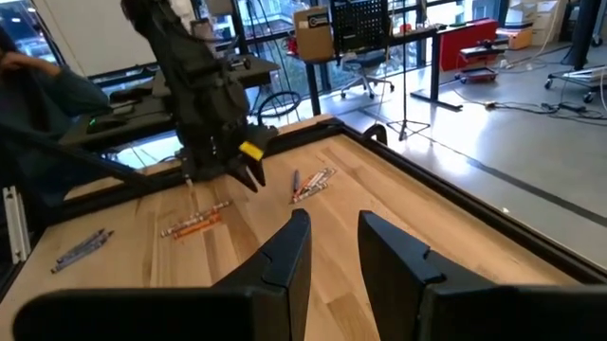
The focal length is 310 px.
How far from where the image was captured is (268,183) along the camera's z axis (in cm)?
67.7

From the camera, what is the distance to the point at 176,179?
73.1cm

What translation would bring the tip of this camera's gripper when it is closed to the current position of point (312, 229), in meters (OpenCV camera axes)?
(-0.006, 0.081, 0.407)

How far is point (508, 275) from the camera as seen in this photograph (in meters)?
0.380

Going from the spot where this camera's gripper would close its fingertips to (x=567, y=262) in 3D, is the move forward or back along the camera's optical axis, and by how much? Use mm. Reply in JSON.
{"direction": "forward", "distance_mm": 257}

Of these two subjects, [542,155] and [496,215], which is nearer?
[496,215]

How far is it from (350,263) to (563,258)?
26.2 cm

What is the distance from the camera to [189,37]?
533 millimetres

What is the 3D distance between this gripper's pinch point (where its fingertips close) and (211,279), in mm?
402

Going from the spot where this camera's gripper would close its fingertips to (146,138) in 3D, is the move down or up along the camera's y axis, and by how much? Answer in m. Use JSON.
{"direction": "up", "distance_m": 0.128}

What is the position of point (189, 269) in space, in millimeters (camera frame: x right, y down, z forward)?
(-189, 155, 478)

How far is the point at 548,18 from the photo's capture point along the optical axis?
4.330m

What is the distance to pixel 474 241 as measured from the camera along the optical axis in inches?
17.26

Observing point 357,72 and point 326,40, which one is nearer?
point 326,40

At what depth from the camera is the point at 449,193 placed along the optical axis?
52.9 cm

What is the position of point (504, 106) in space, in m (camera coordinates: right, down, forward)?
(1.950, -0.641, 3.056)

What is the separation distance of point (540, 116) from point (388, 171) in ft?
9.602

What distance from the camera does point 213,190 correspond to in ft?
2.248

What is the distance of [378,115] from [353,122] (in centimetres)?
31.0

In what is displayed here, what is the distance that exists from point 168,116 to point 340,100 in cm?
308.0

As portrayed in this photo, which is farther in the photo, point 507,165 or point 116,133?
point 507,165

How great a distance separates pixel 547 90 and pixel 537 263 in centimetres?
372.7

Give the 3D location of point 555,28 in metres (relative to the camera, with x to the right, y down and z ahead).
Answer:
(3.557, -2.054, 4.403)

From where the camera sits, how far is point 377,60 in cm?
370.2

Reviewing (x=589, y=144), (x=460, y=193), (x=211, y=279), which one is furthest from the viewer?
(x=589, y=144)

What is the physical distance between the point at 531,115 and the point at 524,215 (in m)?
1.587

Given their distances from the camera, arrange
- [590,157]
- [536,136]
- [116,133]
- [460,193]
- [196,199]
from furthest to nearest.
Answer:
[536,136]
[590,157]
[116,133]
[196,199]
[460,193]
